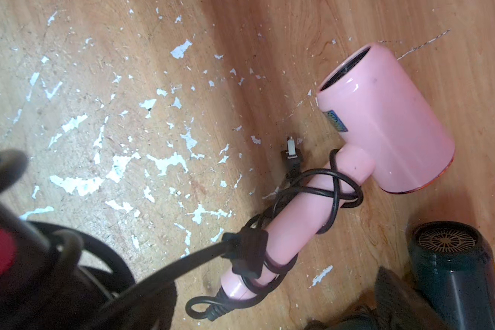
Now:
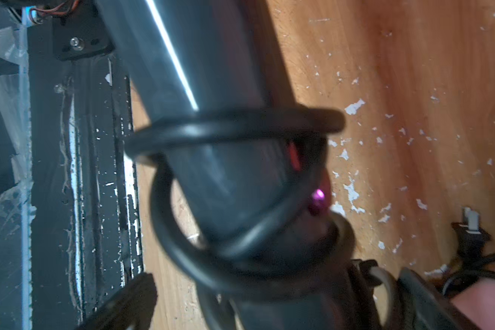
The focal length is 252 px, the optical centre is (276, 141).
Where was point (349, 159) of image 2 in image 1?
[183, 107]
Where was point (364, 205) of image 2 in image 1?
[203, 150]
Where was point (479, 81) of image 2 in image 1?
[299, 16]
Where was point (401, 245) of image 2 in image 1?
[241, 179]
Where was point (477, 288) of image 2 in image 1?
[293, 201]
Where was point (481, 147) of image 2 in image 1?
[303, 80]
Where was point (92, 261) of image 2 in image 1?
out of view
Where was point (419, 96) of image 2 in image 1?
[247, 34]
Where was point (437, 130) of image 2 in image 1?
[265, 68]
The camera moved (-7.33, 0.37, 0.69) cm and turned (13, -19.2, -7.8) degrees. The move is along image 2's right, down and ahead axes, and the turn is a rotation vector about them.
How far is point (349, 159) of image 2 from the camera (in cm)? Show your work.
Match in image 1: (183, 107)
Lens distortion: small
Without the rotation = (183, 107) rotated by (-13, 19.2, 7.8) degrees = (273, 159)
Parallax in x = 273 − 349 = -76 px
Pixels from centre = 273 − 276 = -3 px
Depth = (focal length × move right − pixels from centre × move ahead) / parallax = (252 × (-7.33) − (-3) × 0.69) / (-76) = (-1847.16 − (-2.07)) / (-76) = -1845.09 / (-76) = 24.3 cm
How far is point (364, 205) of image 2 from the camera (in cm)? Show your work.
Match in image 1: (203, 150)
Lens distortion: small
Without the rotation = (203, 150) rotated by (-13, 19.2, 7.8) degrees = (284, 203)
Parallax in x = 284 − 364 = -80 px
Pixels from centre = 284 − 276 = 8 px
Depth = (focal length × move right − pixels from centre × move ahead) / parallax = (252 × (-7.33) − 8 × 0.69) / (-80) = (-1847.16 − 5.52) / (-80) = -1852.68 / (-80) = 23.2 cm
